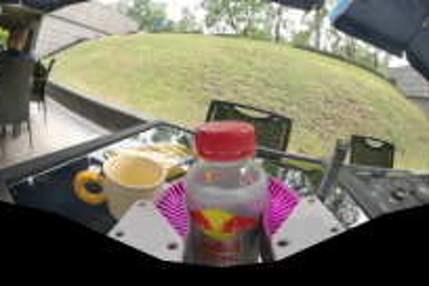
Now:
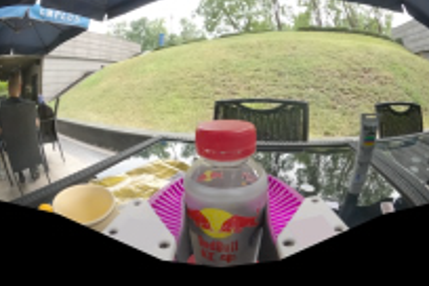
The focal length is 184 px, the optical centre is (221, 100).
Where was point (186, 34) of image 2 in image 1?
[184, 23]
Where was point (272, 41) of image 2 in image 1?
[267, 51]
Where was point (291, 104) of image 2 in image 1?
[277, 117]
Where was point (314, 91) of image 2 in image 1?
[296, 109]
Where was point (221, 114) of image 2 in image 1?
[215, 113]
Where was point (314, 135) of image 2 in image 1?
[289, 150]
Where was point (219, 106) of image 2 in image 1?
[214, 104]
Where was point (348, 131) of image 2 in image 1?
[321, 153]
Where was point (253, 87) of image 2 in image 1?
[240, 91]
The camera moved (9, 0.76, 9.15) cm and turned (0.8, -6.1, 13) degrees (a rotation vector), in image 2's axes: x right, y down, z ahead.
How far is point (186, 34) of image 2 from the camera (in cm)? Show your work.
In image 1: (184, 23)
Lens distortion: too large to triangulate
Depth ~ 491.5 cm
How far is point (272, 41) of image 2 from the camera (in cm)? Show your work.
In image 1: (267, 51)
Lens distortion: too large to triangulate
Depth ~ 428.7 cm
